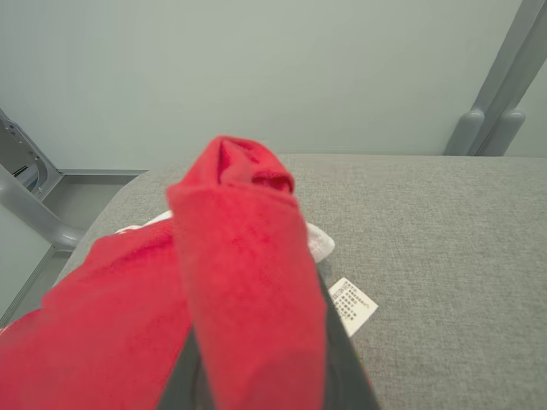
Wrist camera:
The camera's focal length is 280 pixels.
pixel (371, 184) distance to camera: 22 centimeters.
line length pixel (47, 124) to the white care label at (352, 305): 76 centimeters.
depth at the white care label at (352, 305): 16 centimeters.
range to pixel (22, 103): 56 centimeters.
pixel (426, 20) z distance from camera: 38 centimeters.
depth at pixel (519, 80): 42 centimeters.
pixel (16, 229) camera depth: 47 centimeters.
